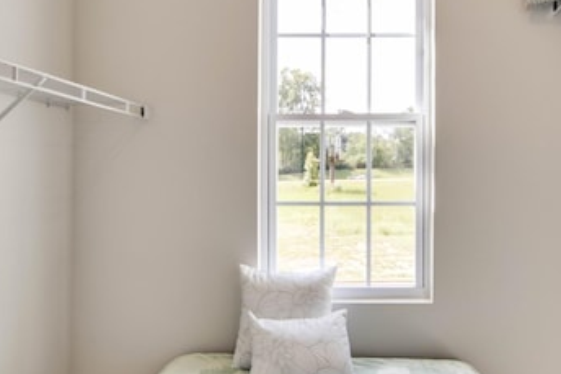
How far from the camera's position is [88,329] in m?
2.71

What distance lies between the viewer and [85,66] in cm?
267

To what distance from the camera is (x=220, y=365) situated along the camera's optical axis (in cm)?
245

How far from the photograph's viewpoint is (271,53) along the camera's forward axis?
2.71 m

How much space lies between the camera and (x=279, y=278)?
250cm

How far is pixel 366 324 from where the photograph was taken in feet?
8.41

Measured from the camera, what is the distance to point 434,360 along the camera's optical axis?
2473 millimetres

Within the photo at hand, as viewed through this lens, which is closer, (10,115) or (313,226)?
(10,115)

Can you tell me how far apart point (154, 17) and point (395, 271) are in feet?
5.23

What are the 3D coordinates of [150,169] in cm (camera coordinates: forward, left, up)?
(266, 57, 8)

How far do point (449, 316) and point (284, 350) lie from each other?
0.79m

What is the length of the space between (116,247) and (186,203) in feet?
1.22

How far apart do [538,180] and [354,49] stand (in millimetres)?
1021

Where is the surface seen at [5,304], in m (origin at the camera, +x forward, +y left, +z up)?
(2.21, 0.99, -0.42)

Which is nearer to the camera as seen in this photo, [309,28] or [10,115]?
[10,115]

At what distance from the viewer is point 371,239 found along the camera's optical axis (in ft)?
8.78

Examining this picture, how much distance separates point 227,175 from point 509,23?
1416mm

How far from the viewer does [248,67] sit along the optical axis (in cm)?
260

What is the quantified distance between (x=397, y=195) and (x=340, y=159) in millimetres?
314

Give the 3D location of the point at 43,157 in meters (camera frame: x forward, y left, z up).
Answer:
(2.45, 0.96, 0.12)
